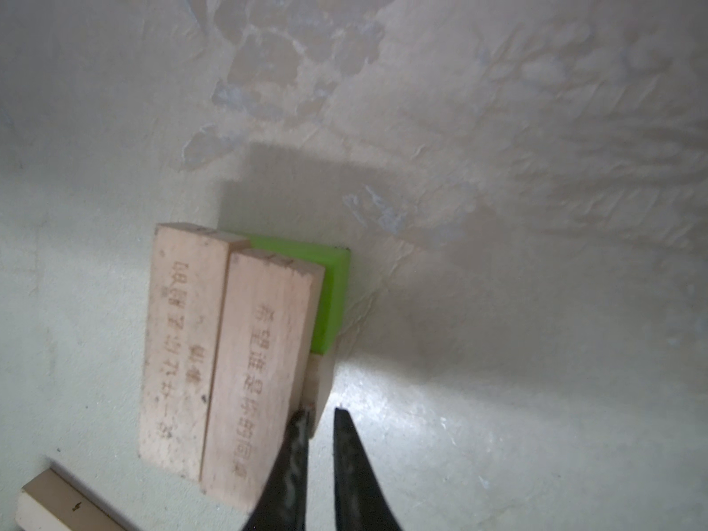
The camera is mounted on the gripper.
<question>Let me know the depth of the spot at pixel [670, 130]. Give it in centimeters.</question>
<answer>10.2 cm</answer>
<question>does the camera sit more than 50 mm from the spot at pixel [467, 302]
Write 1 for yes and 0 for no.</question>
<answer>1</answer>
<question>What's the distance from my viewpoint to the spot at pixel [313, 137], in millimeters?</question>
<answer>115 mm</answer>
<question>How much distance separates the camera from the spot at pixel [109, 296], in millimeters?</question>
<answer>139 mm</answer>
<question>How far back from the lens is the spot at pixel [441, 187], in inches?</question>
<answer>4.4 in</answer>
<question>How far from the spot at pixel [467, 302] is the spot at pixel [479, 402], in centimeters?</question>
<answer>3.7 cm</answer>
